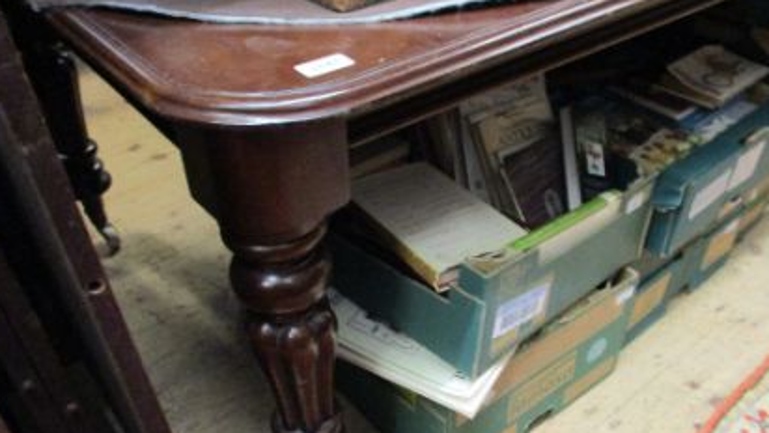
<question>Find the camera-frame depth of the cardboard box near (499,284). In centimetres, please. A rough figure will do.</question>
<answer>150</answer>
